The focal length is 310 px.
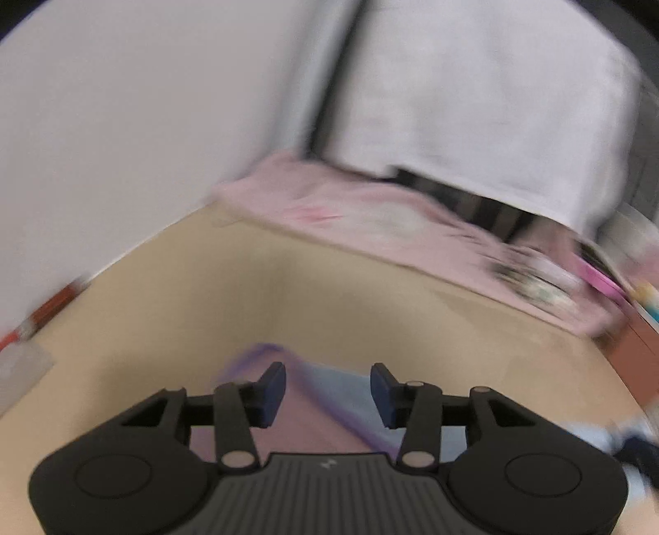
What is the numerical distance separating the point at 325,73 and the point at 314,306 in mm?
712

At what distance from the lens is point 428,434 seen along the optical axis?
2.75 inches

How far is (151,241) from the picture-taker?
314 millimetres

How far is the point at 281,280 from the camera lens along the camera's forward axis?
0.33 meters

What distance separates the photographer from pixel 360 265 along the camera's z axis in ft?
1.38

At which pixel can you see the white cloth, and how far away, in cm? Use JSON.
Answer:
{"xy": [474, 107], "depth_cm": 55.0}

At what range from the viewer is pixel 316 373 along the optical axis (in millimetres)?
228

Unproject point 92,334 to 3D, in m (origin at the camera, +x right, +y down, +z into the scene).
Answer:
(-0.181, 0.028, 0.179)

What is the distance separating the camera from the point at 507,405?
77mm

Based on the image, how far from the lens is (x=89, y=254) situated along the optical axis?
0.701ft

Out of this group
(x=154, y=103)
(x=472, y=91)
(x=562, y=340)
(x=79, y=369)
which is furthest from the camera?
(x=472, y=91)

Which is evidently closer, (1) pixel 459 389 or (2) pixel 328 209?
(1) pixel 459 389

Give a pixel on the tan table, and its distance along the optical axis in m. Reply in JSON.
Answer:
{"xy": [330, 305], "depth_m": 0.316}

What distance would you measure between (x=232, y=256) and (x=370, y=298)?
0.17 meters

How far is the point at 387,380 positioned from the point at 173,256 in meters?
0.28

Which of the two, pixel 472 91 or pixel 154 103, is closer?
pixel 154 103

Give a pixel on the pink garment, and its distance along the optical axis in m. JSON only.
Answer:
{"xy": [371, 214], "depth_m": 0.529}

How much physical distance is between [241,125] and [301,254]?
11.18 inches

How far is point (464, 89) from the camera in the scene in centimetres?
52.9

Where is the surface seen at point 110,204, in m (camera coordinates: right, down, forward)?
(-0.207, -0.087, 0.223)
